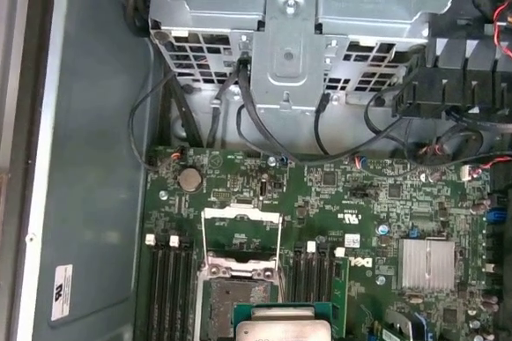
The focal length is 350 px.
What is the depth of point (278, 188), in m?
0.308
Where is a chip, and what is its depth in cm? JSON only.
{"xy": [330, 176], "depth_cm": 31.1}
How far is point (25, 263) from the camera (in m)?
0.160
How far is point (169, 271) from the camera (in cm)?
30.5
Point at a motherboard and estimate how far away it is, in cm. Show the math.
Pixel: (381, 240)
Opposite edges: (139, 264), (487, 281)
Span in the image = sqrt((487 - 139)^2 + (281 - 264)^2) = 348 px
Real span ≈ 30.4 cm
Distance from the camera = focal length * real span / span in the image = 350 * 30.4 / 348 = 30.6 cm
